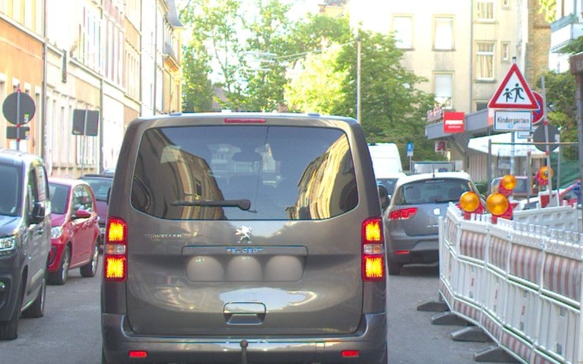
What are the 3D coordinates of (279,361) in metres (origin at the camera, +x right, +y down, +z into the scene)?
(-0.07, 1.07, 12.40)

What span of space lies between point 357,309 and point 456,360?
4675 millimetres

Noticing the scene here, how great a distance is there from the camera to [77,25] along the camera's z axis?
61.7 metres

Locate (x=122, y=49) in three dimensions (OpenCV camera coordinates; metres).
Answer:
(-6.28, -4.89, 77.36)

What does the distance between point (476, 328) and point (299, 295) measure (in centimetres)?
855

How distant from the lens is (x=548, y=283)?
15.7 m

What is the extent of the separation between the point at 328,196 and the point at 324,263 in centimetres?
41

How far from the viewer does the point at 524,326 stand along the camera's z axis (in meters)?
17.1

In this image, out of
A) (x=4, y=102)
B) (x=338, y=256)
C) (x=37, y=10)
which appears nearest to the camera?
(x=338, y=256)

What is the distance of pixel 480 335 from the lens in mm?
19253

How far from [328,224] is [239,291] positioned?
26.3 inches

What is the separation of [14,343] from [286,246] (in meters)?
6.87

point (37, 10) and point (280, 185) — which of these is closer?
point (280, 185)

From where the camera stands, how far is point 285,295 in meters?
12.6

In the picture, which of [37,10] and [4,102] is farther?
[37,10]

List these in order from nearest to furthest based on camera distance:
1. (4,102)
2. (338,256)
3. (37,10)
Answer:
(338,256) → (4,102) → (37,10)

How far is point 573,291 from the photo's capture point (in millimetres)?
14372

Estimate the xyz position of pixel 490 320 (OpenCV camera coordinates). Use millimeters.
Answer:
(1927, 1328, 19971)

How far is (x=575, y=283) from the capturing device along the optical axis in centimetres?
1421

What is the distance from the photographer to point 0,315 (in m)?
18.9

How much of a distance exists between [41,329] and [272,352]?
8.51 m

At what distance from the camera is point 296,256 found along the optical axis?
1253 cm
